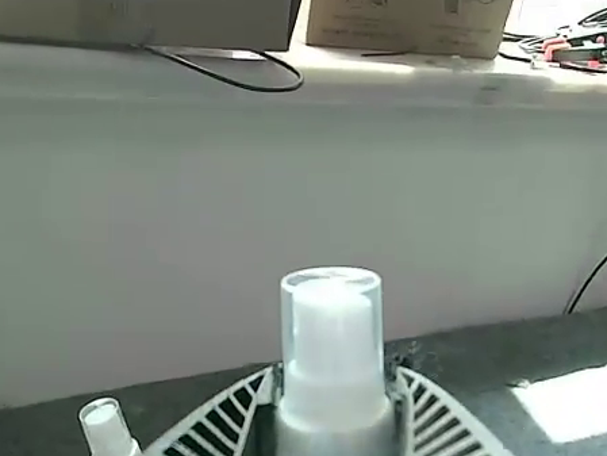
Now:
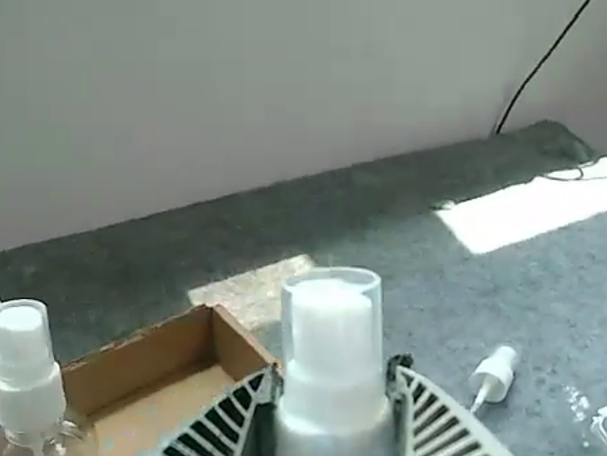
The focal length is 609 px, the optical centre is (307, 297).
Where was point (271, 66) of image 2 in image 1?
[368, 248]
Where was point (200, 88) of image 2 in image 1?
[306, 263]
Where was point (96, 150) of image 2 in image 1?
[210, 309]
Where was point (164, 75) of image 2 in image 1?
[277, 251]
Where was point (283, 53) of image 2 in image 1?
[380, 237]
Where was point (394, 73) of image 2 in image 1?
[477, 257]
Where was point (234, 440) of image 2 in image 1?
on the gripper
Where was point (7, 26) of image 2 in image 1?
[160, 209]
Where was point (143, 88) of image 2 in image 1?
[259, 261]
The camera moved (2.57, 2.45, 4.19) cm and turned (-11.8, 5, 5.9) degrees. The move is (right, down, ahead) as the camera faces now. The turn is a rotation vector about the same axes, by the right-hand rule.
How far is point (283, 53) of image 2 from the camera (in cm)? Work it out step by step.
Match in image 1: (380, 237)
Lens distortion: small
Corrected for the turn = (380, 237) rotated by (11.8, -5, -5.9) degrees = (315, 102)
Parallax in y = 102 − 53 = 49 px
Pixels from centre = 102 − 297 = -195 px
Depth = (focal length × move down − pixels from centre × move ahead) ÷ parallax = (609 × 2.45 − (-195) × 4.19) ÷ 49 = (1492.05 − (-817.05)) ÷ 49 = 2309.1 ÷ 49 = 47.1 cm
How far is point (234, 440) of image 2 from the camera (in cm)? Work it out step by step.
Match in image 1: it moves with the camera, so can't triangulate
Estimated depth ≈ 11.4 cm
